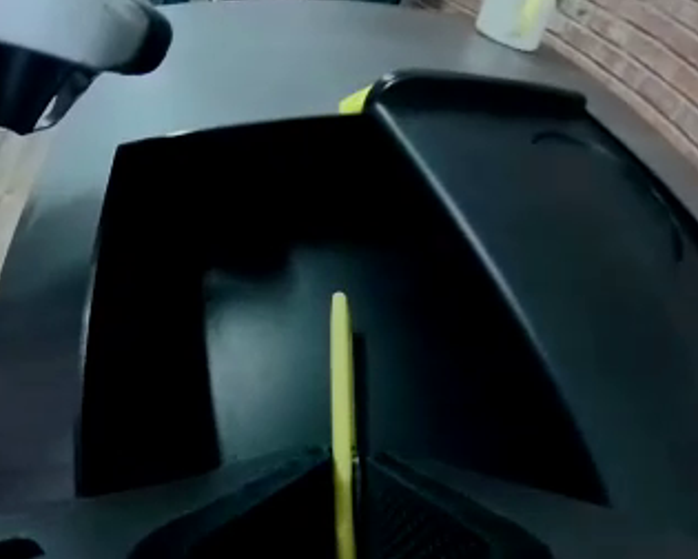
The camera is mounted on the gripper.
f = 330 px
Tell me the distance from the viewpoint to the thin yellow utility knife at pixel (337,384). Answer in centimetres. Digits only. 11.7
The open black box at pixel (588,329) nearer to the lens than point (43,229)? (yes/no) Yes
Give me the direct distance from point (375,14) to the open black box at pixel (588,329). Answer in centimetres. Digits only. 59.0
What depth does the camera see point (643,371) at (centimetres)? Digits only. 7.9
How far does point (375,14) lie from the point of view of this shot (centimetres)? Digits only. 46.9
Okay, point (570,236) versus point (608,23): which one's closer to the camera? point (570,236)
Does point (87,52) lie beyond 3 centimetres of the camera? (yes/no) Yes
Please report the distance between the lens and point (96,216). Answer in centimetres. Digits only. 17.1
